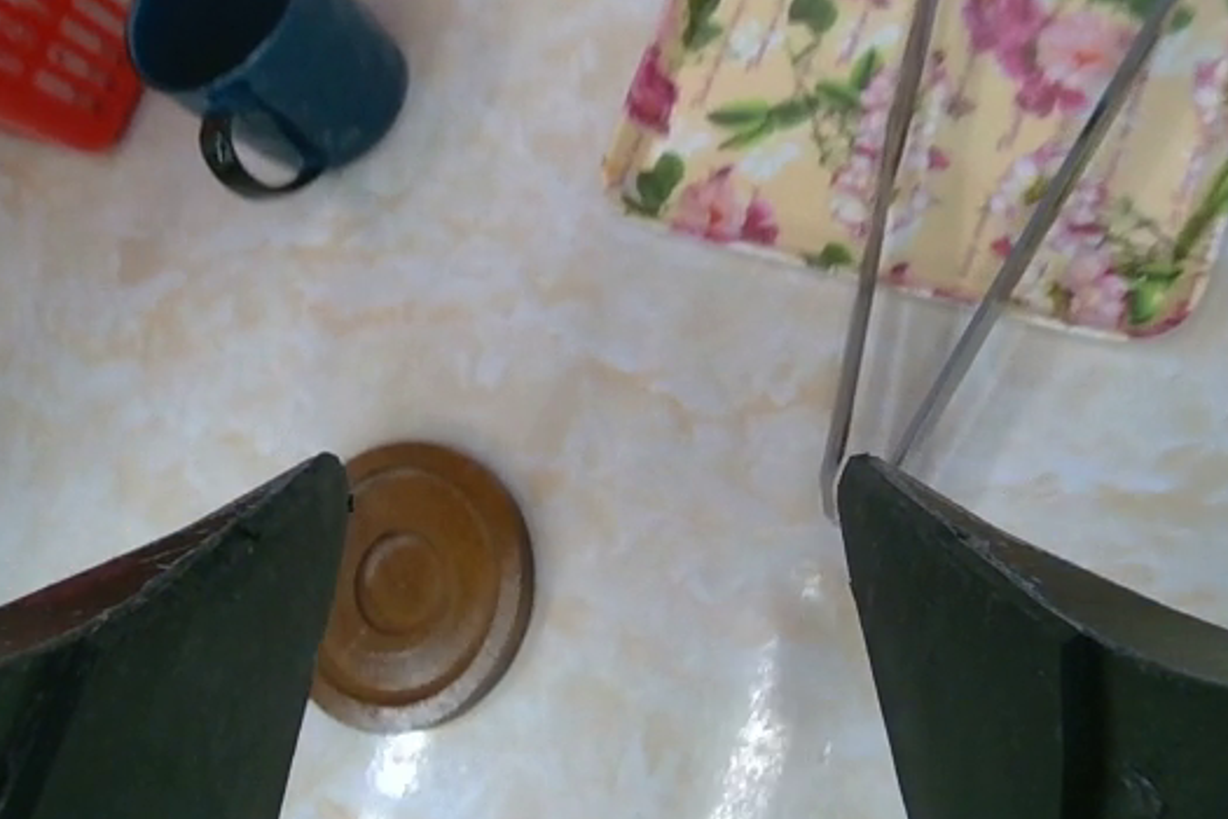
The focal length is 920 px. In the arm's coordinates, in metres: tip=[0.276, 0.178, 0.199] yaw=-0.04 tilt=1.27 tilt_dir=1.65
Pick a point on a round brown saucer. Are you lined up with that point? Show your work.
Round brown saucer: pixel (426, 625)
Going straight down, the gripper lands at: (790, 597)
Gap right in the picture ≈ -0.136 m
Gap up in the picture ≈ -0.006 m
Picture right, in the arm's axes = (cos(yaw), sin(yaw)) = (cos(-0.04), sin(-0.04)) = (0.999, -0.040)
Picture up, in the arm's axes = (-sin(yaw), cos(yaw)) = (0.040, 0.999)
Move = gap right · picture right + gap up · picture up = -0.136 · (0.999, -0.040) + (-0.006) · (0.040, 0.999) = (-0.136, -0.001) m
Goal = tip + move = (0.276, 0.178) + (-0.136, -0.001) = (0.140, 0.177) m
Distance to move = √((-0.136)² + (-0.001)²) = 0.136 m
Lined up (within 0.02 m)? 0.136 ≥ 0.02, so no
